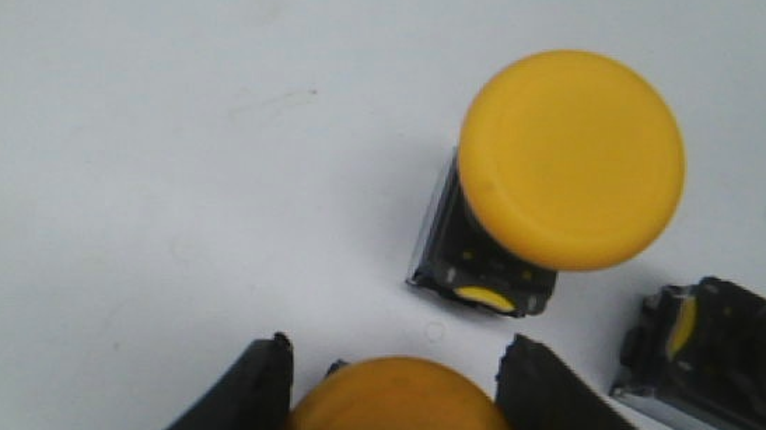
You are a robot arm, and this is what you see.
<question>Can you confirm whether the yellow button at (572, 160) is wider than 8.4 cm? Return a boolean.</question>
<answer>False</answer>
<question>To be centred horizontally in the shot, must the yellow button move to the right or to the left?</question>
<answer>Left.</answer>
